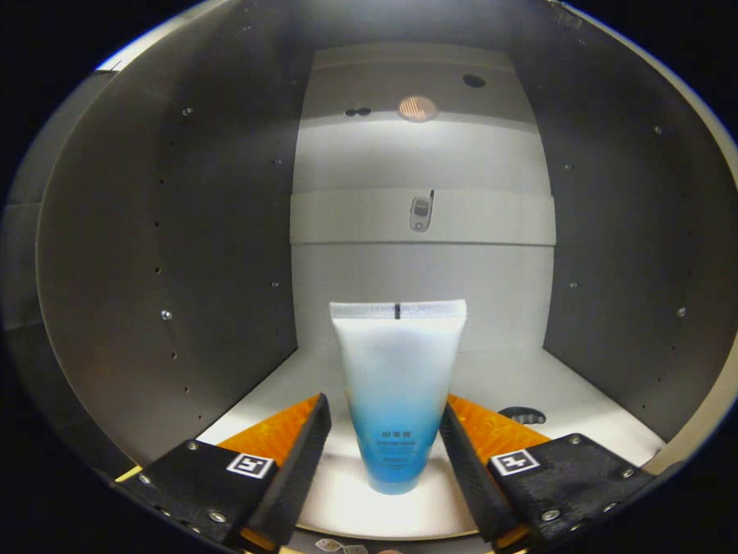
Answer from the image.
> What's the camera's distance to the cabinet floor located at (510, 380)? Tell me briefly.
That's 0.230 m.
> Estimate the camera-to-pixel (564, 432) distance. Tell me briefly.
Looks like 0.126 m.
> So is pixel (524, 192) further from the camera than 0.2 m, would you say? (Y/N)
Y
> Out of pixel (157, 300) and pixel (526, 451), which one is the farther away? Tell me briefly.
pixel (157, 300)
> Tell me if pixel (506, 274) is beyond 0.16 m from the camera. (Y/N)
Y
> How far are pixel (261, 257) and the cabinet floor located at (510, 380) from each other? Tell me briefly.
Looks like 0.297 m.
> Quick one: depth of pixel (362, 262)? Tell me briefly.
Maybe 0.307 m.
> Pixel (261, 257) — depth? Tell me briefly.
It's about 0.255 m away.
